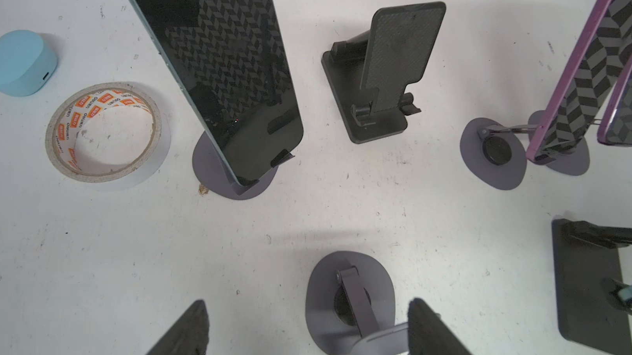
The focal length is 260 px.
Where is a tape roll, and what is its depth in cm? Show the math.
Position in the image: (107, 139)
Endpoints: (77, 92), (136, 184)
Size in pixels = √((136 - 77)² + (184 - 92)²) = 109 px
True size ≈ 9.8 cm
Distance = focal length × true size / size in pixels = 260 × 9.8 / 109 = 23.4 cm
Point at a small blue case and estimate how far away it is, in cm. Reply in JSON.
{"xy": [16, 66], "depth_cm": 24.2}
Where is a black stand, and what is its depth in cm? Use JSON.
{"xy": [597, 302], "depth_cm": 26.7}
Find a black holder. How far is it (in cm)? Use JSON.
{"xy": [370, 66], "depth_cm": 23.7}
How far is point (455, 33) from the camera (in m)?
0.383
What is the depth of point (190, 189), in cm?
25.2
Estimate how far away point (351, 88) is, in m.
0.312
